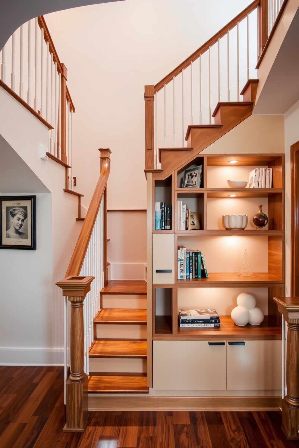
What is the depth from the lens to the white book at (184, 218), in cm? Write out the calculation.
Opposite edges: (184, 204), (183, 230)
Real size across the view ≈ 21.5 cm
Apparent size = sqrt((184 - 183)^2 + (230 - 204)^2) = 26 px
Focal length ≈ 270 px
Depth = focal length * real size / apparent size = 270 * 21.5 / 26 = 223.3 cm
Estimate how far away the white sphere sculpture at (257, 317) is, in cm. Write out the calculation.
Opposite edges: (256, 306), (256, 325)
Real size across the view ≈ 15.6 cm
Apparent size = 325 - 306 = 19 px
Depth = focal length * real size / apparent size = 270 * 15.6 / 19 = 221.7 cm
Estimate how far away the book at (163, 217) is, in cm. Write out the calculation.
Opposite edges: (162, 202), (162, 229)
Real size across the view ≈ 22.6 cm
Apparent size = 229 - 202 = 27 px
Depth = focal length * real size / apparent size = 270 * 22.6 / 27 = 226.0 cm
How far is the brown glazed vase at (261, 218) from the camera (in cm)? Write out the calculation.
Opposite edges: (261, 205), (261, 228)
Real size across the view ≈ 20.2 cm
Apparent size = 228 - 205 = 23 px
Depth = focal length * real size / apparent size = 270 * 20.2 / 23 = 237.1 cm
